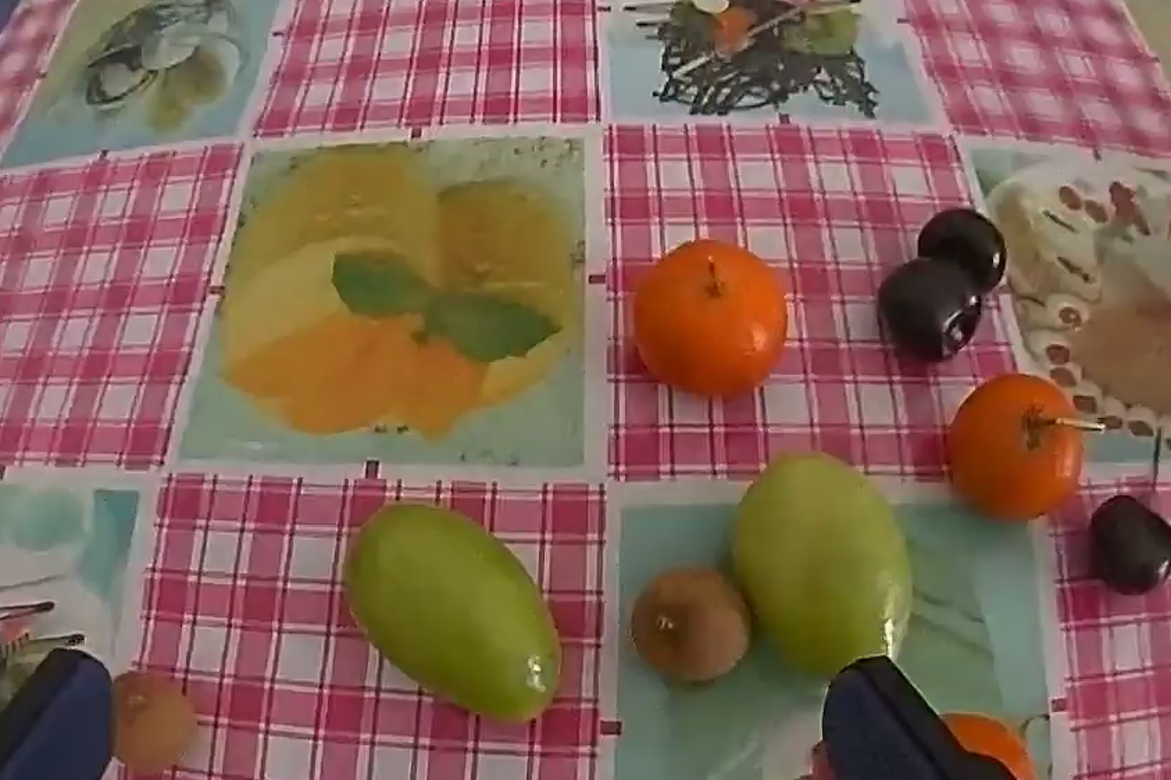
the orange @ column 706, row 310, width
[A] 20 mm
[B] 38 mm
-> B
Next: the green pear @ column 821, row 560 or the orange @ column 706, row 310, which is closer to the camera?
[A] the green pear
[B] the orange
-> A
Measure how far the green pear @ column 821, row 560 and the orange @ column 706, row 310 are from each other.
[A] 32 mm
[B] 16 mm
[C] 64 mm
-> C
